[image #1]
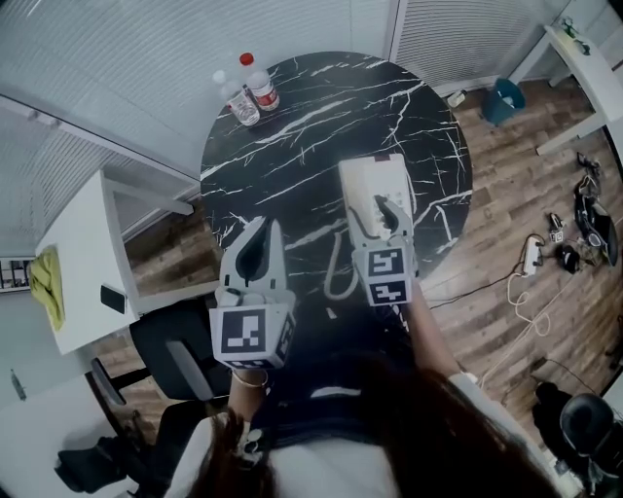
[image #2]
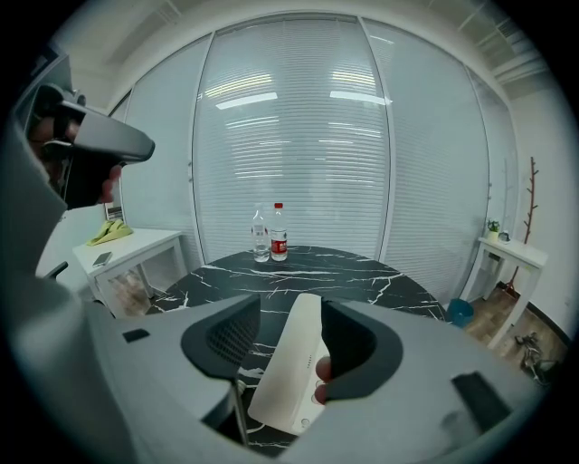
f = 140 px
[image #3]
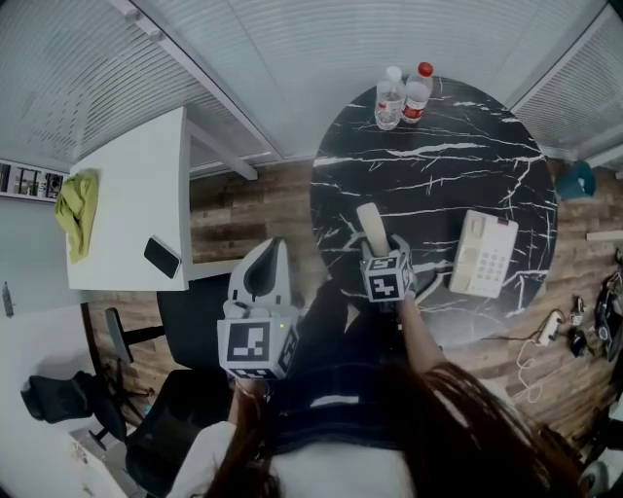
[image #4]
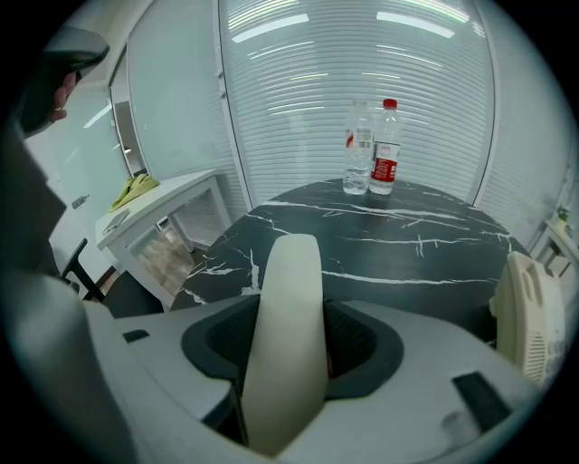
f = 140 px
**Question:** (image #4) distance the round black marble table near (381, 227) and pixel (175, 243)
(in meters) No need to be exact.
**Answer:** 2.03 metres

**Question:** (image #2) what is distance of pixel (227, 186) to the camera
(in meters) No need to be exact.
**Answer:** 0.69 metres

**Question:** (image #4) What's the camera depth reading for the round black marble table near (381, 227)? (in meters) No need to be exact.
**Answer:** 0.20 metres

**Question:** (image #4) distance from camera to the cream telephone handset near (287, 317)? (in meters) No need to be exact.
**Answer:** 0.09 metres

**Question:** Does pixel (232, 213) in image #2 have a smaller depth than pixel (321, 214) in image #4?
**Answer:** No

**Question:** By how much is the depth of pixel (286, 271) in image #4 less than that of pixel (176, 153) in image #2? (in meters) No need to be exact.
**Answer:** 0.53 metres

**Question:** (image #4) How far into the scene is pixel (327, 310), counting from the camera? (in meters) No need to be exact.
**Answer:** 0.09 metres

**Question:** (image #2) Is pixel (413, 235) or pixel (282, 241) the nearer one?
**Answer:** Pixel (282, 241)

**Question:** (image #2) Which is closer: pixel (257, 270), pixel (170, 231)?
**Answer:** Pixel (257, 270)

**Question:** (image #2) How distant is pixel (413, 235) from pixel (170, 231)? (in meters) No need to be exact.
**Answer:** 1.51 metres

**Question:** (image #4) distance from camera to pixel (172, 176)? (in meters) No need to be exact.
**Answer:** 0.78 metres

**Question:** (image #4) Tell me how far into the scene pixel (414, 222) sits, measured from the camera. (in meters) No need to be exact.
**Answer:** 0.20 metres

